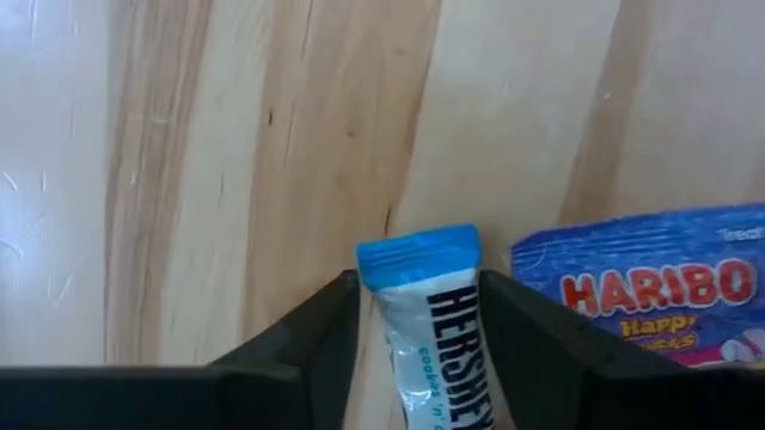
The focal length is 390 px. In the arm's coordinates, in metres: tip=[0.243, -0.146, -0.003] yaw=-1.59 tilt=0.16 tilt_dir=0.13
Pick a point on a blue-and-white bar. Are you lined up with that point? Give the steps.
Blue-and-white bar: pixel (426, 312)
Going straight down, the gripper lands at: (421, 286)
Offset right in the picture ≈ 0.000 m
Offset up in the picture ≈ -0.002 m
Picture right, in the arm's axes = (cos(yaw), sin(yaw)) = (cos(-1.59), sin(-1.59)) = (-0.019, -1.000)
Picture up, in the arm's axes = (-sin(yaw), cos(yaw)) = (1.000, -0.019)
Move = offset right · picture right + offset up · picture up = 0.000 · (-0.019, -1.000) + (-0.002) · (1.000, -0.019) = (-0.002, 0.000) m
Goal = tip + move = (0.243, -0.146) + (-0.002, 0.000) = (0.241, -0.146) m
Length of the move = √((-0.002)² + 0.000²) = 0.002 m
Lined up (within 0.02 m)? 0.002 < 0.02, so yes
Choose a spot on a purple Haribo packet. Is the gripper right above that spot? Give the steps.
Purple Haribo packet: pixel (647, 287)
Going straight down, the gripper lands at: (421, 286)
Offset right in the picture ≈ 0.062 m
Offset up in the picture ≈ 0.001 m
Picture right, in the arm's axes = (cos(yaw), sin(yaw)) = (cos(-1.59), sin(-1.59)) = (-0.019, -1.000)
Picture up, in the arm's axes = (-sin(yaw), cos(yaw)) = (1.000, -0.019)
Move = offset right · picture right + offset up · picture up = 0.062 · (-0.019, -1.000) + 0.001 · (1.000, -0.019) = (0.000, -0.062) m
Goal = tip + move = (0.243, -0.146) + (0.000, -0.062) = (0.243, -0.208) m
Length of the move = √(0.000² + (-0.062)²) = 0.062 m
Lined up (within 0.02 m)? 0.062 ≥ 0.02, so no
